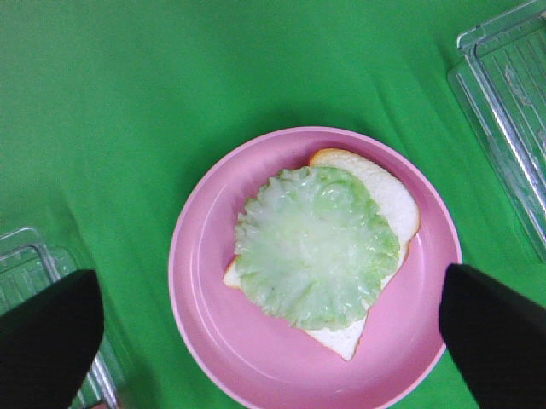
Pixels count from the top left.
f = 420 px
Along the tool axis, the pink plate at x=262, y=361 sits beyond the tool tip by 14.4 cm.
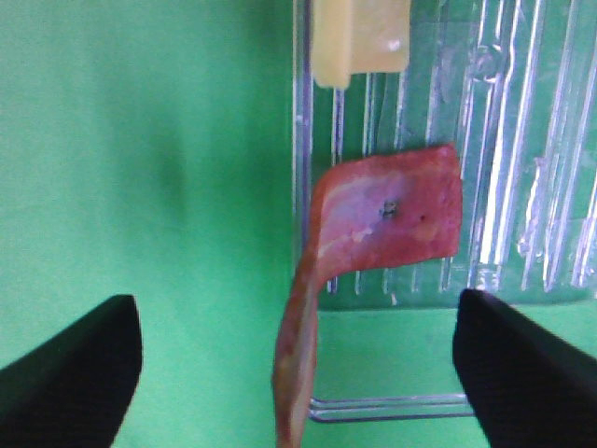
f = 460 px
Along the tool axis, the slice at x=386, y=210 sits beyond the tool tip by 5.2 cm.
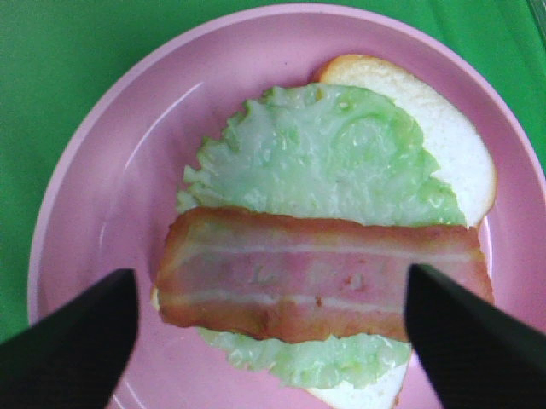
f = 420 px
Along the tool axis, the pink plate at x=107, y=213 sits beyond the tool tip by 4.2 cm.
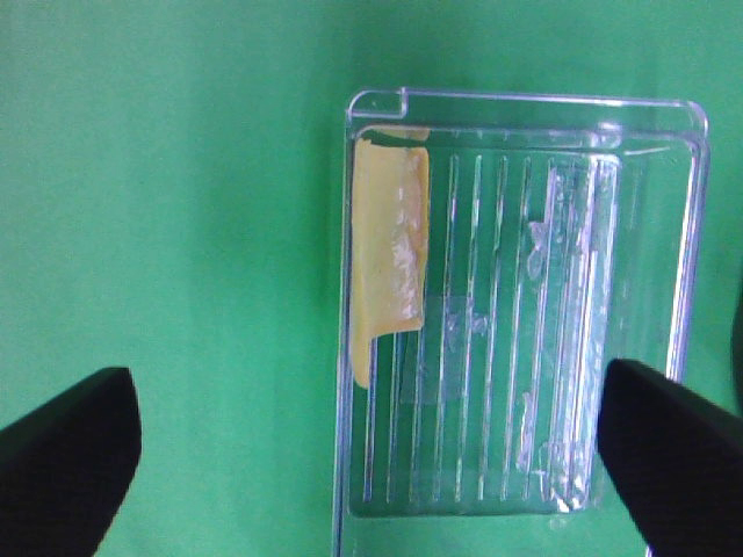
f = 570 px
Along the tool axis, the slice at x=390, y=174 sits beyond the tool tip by 13.3 cm.
